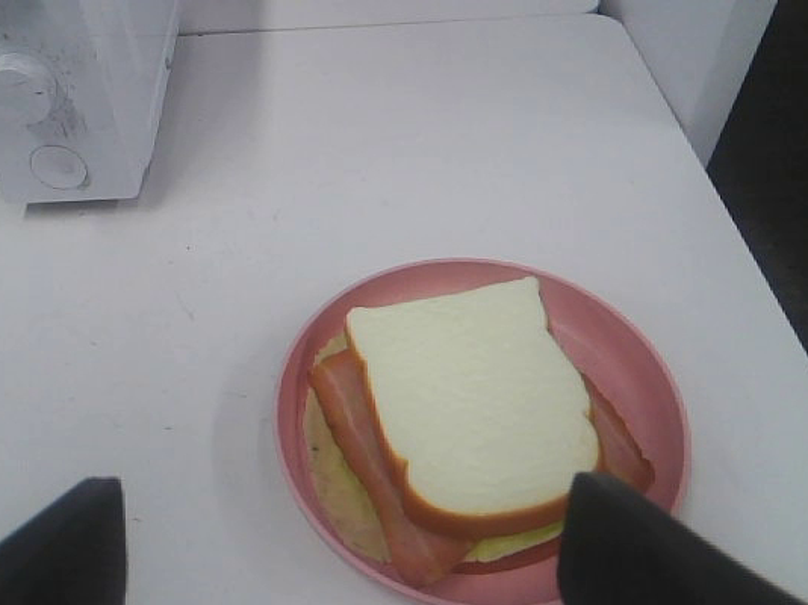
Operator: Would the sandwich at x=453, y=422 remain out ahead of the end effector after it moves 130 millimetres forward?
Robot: Yes.
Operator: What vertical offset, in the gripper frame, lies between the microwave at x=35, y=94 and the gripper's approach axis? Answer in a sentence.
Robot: The up/down offset of the microwave at x=35, y=94 from the tool axis, in the gripper's frame, is 45 millimetres up.
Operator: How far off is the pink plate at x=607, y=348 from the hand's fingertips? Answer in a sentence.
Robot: The pink plate at x=607, y=348 sits 336 millimetres from the gripper's fingertips.
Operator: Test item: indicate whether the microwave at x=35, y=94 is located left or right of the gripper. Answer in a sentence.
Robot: Aligning the TCP with the microwave at x=35, y=94 requires a shift to the left.
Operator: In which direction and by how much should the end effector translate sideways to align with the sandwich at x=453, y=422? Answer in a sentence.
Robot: Taken left-right from the claw, the sandwich at x=453, y=422 is located 56 millimetres to the right.
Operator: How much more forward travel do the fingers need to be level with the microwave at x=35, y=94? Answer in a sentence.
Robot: Along the tool axis, the microwave at x=35, y=94 sits beyond the tool tip by 362 millimetres.
